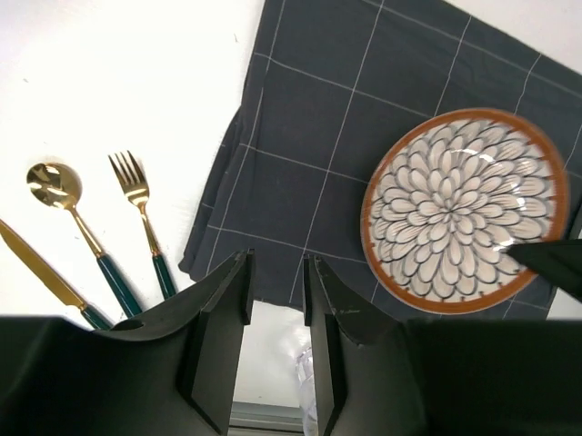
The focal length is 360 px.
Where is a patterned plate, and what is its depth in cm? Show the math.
Location: (471, 185)
Edge pixels: (403, 300), (523, 119)
Span in the image = sqrt((523 - 403)**2 + (300 - 119)**2) = 217 px
Actual span ~ 21.5 cm
Depth = focal length * actual span / span in the image = 360 * 21.5 / 217 = 35.7 cm
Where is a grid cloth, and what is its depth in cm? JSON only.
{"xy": [348, 73], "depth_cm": 36.9}
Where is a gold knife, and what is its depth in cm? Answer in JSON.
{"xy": [21, 249], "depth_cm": 34.4}
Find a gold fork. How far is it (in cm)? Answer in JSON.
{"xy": [128, 172], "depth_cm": 34.7}
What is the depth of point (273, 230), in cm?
38.3
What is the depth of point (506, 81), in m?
0.402
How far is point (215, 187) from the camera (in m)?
0.363
